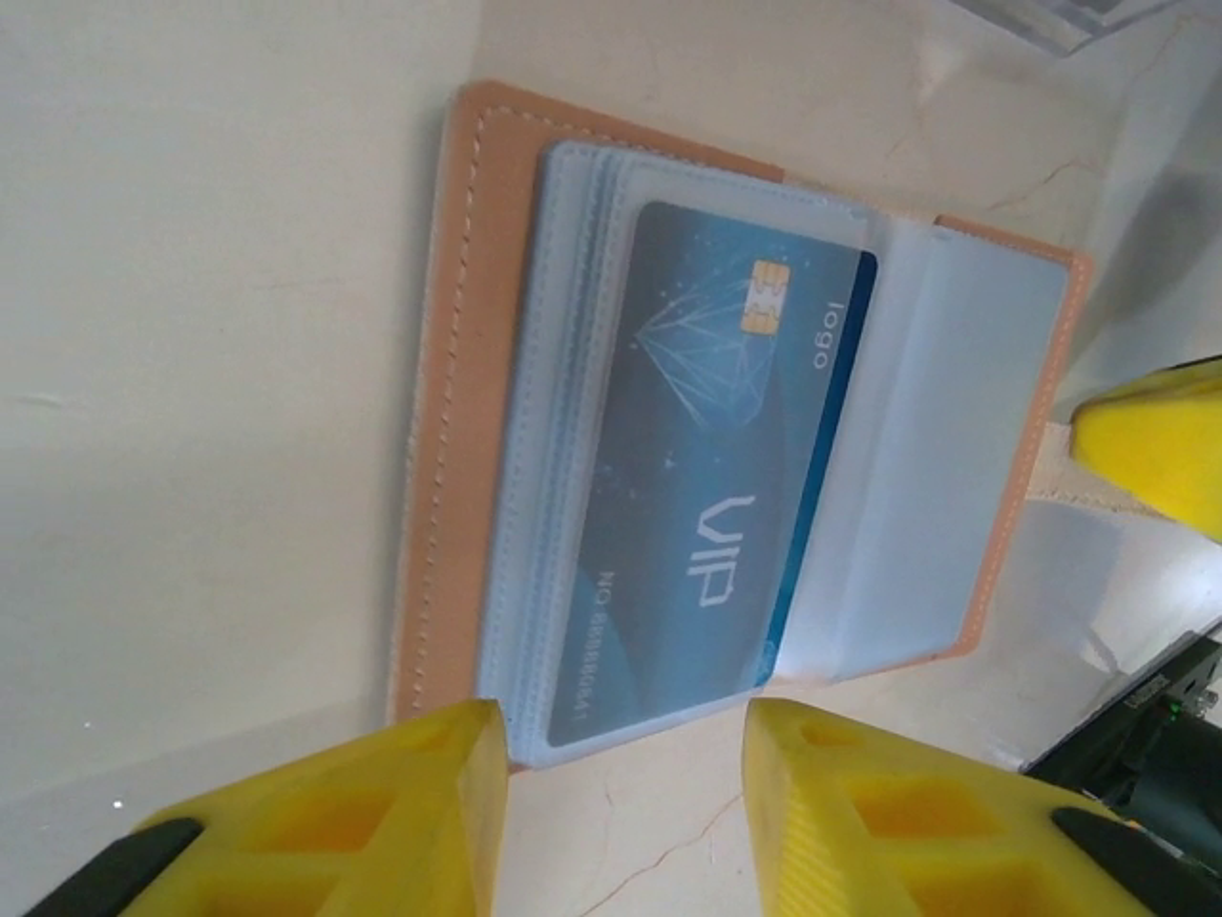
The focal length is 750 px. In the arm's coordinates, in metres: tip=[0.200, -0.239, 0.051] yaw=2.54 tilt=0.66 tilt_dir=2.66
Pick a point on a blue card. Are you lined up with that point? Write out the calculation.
Blue card: at (716, 497)
Going straight down, the gripper lands at: (508, 631)
Offset right in the picture ≈ 0.036 m
Offset up in the picture ≈ 0.014 m
Picture right, in the arm's axes = (cos(yaw), sin(yaw)) = (cos(2.54), sin(2.54)) = (-0.824, 0.566)
Picture up, in the arm's axes = (-sin(yaw), cos(yaw)) = (-0.566, -0.824)
Move = offset right × picture right + offset up × picture up = 0.036 × (-0.824, 0.566) + 0.014 × (-0.566, -0.824) = (-0.038, 0.009) m
Goal = tip + move = (0.200, -0.239) + (-0.038, 0.009) = (0.162, -0.230) m
Length of the move = √((-0.038)² + 0.009²) = 0.039 m
Lined up (within 0.02 m)? 0.039 ≥ 0.02, so no
